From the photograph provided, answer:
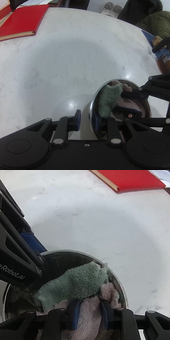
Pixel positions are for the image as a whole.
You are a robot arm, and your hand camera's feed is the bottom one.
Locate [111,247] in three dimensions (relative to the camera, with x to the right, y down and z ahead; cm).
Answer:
(4.9, -1.4, 25.7)

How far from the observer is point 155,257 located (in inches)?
10.34

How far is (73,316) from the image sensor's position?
0.090m

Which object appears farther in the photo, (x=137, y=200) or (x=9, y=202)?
(x=137, y=200)

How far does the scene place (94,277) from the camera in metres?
0.131

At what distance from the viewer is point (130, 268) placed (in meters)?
0.239

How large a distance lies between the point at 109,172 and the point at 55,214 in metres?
0.238

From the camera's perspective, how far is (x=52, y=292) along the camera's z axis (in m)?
0.132

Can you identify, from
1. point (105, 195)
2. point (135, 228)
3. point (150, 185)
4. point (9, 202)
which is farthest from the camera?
point (150, 185)

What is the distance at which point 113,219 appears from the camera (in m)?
0.296

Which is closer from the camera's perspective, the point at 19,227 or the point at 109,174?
the point at 19,227

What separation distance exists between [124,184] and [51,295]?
35.2 centimetres

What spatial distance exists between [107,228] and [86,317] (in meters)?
0.200

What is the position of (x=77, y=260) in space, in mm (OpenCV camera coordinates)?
(-7, 6, 150)

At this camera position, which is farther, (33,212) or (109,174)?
(109,174)

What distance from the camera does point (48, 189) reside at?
0.320m

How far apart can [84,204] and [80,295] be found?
23.3 centimetres

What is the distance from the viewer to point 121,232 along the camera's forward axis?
28.0 centimetres

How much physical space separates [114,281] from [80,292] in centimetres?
3.6

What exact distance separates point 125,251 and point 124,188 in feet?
0.654

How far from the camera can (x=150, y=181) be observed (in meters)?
0.414

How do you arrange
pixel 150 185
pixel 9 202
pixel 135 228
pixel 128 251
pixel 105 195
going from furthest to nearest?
pixel 150 185
pixel 105 195
pixel 135 228
pixel 128 251
pixel 9 202

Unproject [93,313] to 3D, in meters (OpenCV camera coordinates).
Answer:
(0.007, 0.051, 0.120)
